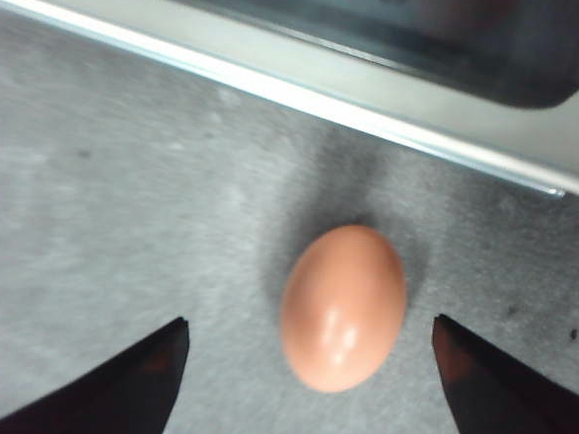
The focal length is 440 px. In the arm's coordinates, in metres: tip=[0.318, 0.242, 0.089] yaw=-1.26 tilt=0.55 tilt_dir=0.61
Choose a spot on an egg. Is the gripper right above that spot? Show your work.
Egg: pixel (342, 307)
Spot straight below the gripper: (326, 323)
Error right in the picture ≈ 0.005 m
Error up in the picture ≈ 0.006 m
Picture right, in the arm's axes = (cos(yaw), sin(yaw)) = (cos(-1.26), sin(-1.26)) = (0.306, -0.952)
Picture up, in the arm's axes = (-sin(yaw), cos(yaw)) = (0.952, 0.306)
Move = error right · picture right + error up · picture up = 0.005 · (0.306, -0.952) + 0.006 · (0.952, 0.306) = (0.007, -0.003) m
Goal = tip + move = (0.318, 0.242) + (0.007, -0.003) = (0.325, 0.239) m
Length of the move = √(0.007² + (-0.003)²) = 0.008 m
Lined up (within 0.02 m)? 0.008 < 0.02, so yes
